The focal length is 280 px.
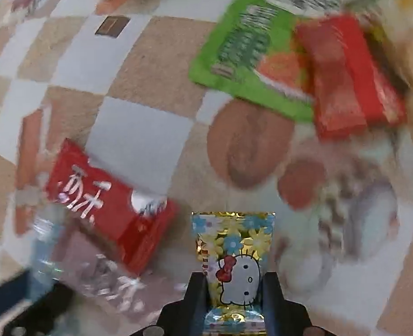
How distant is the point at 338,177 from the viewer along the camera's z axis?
0.121m

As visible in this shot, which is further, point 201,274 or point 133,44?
point 133,44

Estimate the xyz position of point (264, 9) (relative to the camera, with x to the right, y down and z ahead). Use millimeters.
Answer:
(32, -96, 145)

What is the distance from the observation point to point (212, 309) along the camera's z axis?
10.8 centimetres

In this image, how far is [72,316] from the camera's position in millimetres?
140

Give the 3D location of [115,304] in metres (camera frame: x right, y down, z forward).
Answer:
(-0.051, 0.071, 0.131)

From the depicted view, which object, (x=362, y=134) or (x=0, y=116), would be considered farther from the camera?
(x=0, y=116)

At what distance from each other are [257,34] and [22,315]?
189mm

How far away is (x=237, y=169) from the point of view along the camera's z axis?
0.433ft

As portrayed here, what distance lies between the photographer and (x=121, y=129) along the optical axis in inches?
5.85

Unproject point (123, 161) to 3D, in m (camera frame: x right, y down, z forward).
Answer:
(-0.044, -0.005, 0.145)

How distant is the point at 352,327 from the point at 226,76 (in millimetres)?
143

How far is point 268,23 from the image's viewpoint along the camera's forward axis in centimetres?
14.3

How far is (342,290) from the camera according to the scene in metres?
0.109

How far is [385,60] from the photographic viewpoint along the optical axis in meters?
0.122

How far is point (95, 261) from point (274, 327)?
0.103 m

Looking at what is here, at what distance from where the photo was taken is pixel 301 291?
11.4cm

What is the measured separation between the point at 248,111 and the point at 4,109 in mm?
197

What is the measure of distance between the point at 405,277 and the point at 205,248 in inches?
3.88
